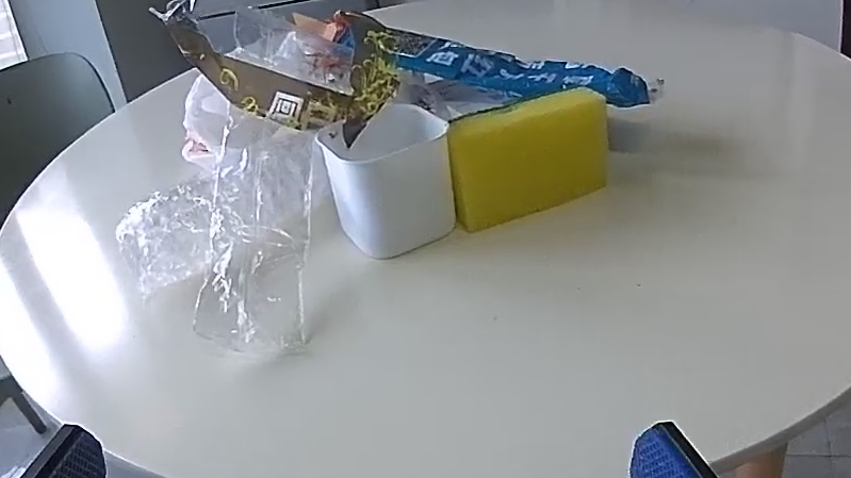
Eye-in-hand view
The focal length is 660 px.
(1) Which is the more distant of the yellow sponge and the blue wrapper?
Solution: blue wrapper
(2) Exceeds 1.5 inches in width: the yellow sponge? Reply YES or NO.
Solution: YES.
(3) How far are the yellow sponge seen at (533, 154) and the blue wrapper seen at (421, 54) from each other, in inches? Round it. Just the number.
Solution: 5
